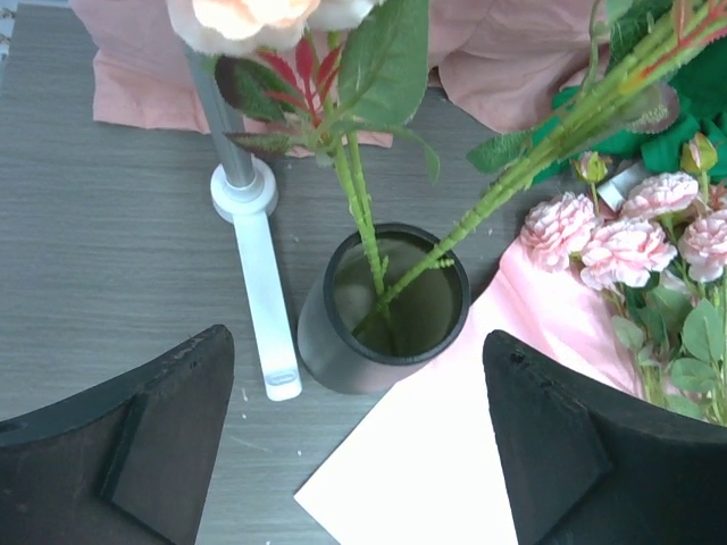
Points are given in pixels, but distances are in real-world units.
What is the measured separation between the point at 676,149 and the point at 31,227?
0.584 m

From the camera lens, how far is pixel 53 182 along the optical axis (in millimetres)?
439

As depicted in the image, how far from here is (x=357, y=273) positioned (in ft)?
0.855

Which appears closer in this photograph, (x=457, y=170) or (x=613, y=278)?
(x=613, y=278)

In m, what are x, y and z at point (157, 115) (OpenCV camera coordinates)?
(-0.191, -0.145, 0.453)

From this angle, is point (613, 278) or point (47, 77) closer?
point (613, 278)

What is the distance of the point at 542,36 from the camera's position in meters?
0.362

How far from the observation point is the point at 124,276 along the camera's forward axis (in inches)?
16.78

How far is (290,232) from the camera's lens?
0.452 metres

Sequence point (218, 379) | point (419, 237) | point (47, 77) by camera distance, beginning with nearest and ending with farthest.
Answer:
point (218, 379)
point (419, 237)
point (47, 77)

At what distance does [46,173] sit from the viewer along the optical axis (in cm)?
44.0

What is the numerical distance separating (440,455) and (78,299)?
338mm

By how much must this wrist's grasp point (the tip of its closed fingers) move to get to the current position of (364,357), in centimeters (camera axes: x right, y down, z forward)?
(0.2, 1.9, 7.1)

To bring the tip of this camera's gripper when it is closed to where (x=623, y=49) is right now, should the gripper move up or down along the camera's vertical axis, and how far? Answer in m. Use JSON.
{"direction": "up", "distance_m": 0.093}

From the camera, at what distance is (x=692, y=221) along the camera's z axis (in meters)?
0.429

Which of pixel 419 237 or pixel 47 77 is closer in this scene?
pixel 419 237

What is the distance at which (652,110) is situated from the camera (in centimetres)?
16.2

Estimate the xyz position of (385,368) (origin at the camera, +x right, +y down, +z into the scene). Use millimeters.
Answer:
(11, 45, 232)

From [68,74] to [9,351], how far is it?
0.859 feet

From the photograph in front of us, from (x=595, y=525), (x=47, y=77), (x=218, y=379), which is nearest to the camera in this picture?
(x=595, y=525)

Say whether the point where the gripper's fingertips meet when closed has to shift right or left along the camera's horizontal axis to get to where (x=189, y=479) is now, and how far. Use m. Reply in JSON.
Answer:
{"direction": "left", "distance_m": 0.037}

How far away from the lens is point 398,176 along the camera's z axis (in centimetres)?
47.6

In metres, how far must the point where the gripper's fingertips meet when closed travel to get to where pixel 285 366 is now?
0.266

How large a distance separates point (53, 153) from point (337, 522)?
411 millimetres

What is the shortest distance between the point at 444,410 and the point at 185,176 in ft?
1.036

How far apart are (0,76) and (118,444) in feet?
1.736

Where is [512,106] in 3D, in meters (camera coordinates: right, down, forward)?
(0.150, -0.168, 0.493)
